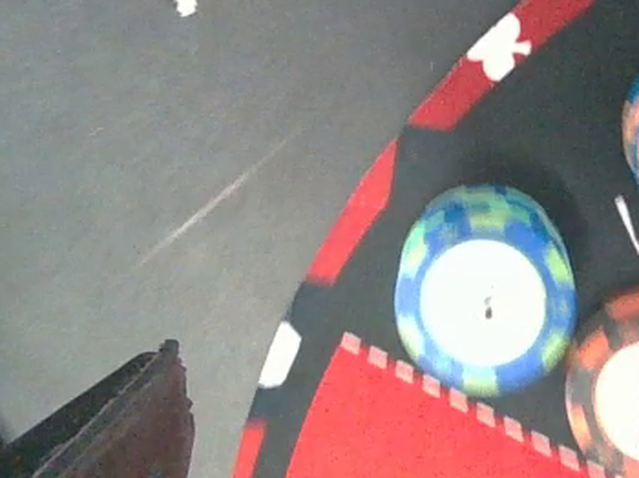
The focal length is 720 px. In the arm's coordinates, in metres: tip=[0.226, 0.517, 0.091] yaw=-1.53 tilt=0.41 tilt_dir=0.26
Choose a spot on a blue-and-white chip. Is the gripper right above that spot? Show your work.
Blue-and-white chip: at (486, 303)
Spot straight below the gripper: (442, 274)
Gap right in the image ≈ 0.009 m
Gap up in the image ≈ -0.005 m
Image right, in the arm's axes = (cos(yaw), sin(yaw)) = (cos(-1.53), sin(-1.53)) = (0.041, -0.999)
Image up, in the arm's axes = (-sin(yaw), cos(yaw)) = (0.999, 0.041)
Move = gap right × image right + gap up × image up = 0.009 × (0.041, -0.999) + (-0.005) × (0.999, 0.041) = (-0.005, -0.009) m
Target = tip + move = (0.226, 0.517) + (-0.005, -0.009) = (0.221, 0.508) m
Distance to move = √((-0.005)² + (-0.009)²) = 0.010 m
Lined up (within 0.02 m)? 0.010 < 0.02, so yes
